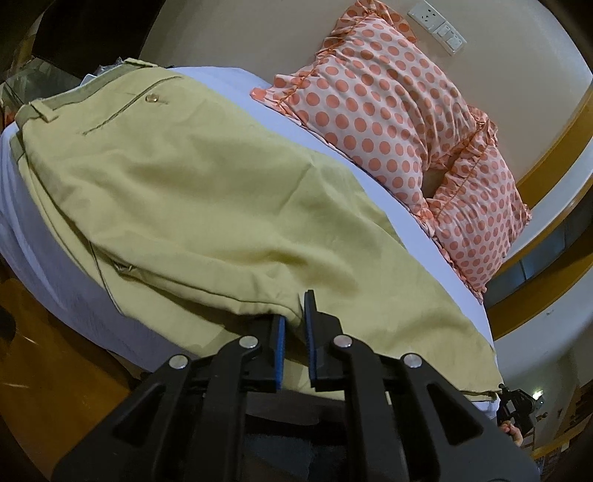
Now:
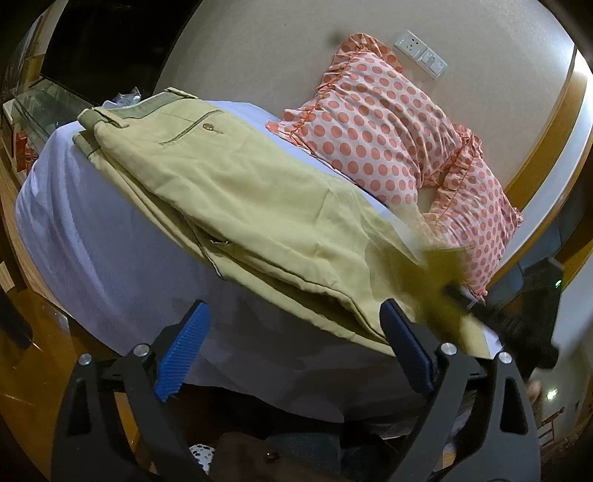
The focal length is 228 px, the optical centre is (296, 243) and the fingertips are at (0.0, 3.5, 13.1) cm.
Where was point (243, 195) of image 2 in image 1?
[172, 188]
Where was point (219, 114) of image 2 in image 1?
[174, 81]
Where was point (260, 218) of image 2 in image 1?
[190, 221]
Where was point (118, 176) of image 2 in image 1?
[33, 188]
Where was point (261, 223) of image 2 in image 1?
[189, 228]
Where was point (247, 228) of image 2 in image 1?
[159, 244]
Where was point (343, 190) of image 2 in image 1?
[330, 168]
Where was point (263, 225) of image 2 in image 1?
[190, 232]
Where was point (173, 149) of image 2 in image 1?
[95, 138]
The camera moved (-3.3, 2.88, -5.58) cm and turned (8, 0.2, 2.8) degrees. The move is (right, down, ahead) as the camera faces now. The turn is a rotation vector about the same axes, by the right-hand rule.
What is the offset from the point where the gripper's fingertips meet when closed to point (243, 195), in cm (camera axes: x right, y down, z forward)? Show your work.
Same point in image 1: (172, 188)
Lens distortion: too large to triangulate
Depth ~ 17.2 cm
Right of the camera = (x - centre x) * depth / focal length = (243 - 296) * 17.2 / 228 = -4.0 cm
Down from the camera = (y - centre y) * depth / focal length = (195 - 243) * 17.2 / 228 = -3.6 cm
From the fingertips = (right, down, depth) - fingertips = (-4.0, -3.6, 17.2) - (0.0, 3.5, 13.1) = (-4.0, -7.1, 4.1) cm
Between the fingers? no
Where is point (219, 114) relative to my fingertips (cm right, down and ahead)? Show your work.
Same point in image 1: (174, 81)
Lens distortion: too large to triangulate
Depth ~ 22.9 cm
Right of the camera ~ -9.2 cm
Down from the camera ~ -15.3 cm
From the fingertips = (right, down, depth) - fingertips = (-9.2, -15.3, 22.9) - (0.0, 3.5, 13.1) = (-9.2, -18.8, 9.8) cm
Between the fingers? no
